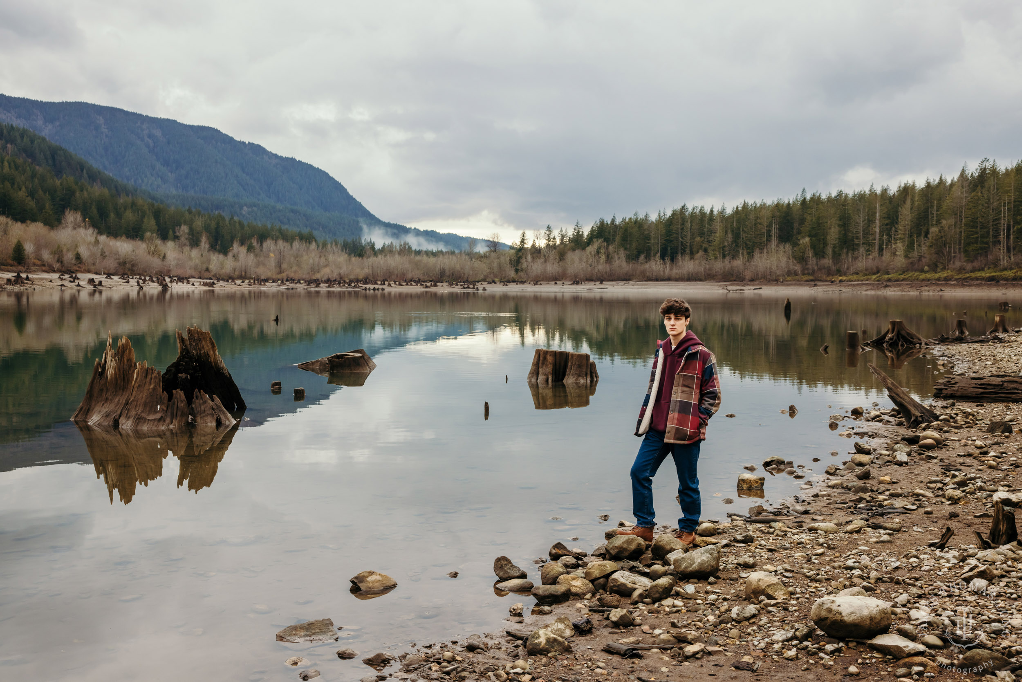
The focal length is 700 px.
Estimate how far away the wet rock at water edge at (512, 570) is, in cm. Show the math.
Edges: (497, 557), (525, 579)
Actual span: about 36.9 cm
Span in pixels = sqrt((525 - 497)^2 + (579 - 557)^2) = 36 px
Depth = focal length * actual span / span in pixels = 700 * 36.9 / 36 = 717.5 cm
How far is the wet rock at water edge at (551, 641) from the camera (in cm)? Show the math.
Edges: (525, 648), (570, 645)
Actual span: about 36.4 cm
Span in pixels = sqrt((570 - 525)^2 + (648 - 645)^2) = 45 px
Depth = focal length * actual span / span in pixels = 700 * 36.4 / 45 = 566.2 cm
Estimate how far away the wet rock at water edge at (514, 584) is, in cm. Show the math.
Edges: (495, 584), (533, 586)
Actual span: about 39.2 cm
Span in pixels = sqrt((533 - 495)^2 + (586 - 584)^2) = 38 px
Depth = focal length * actual span / span in pixels = 700 * 39.2 / 38 = 722.1 cm
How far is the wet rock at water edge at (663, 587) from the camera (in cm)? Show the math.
Edges: (646, 595), (676, 582)
Actual span: about 30.1 cm
Span in pixels = sqrt((676 - 646)^2 + (595 - 582)^2) = 33 px
Depth = focal length * actual span / span in pixels = 700 * 30.1 / 33 = 638.5 cm
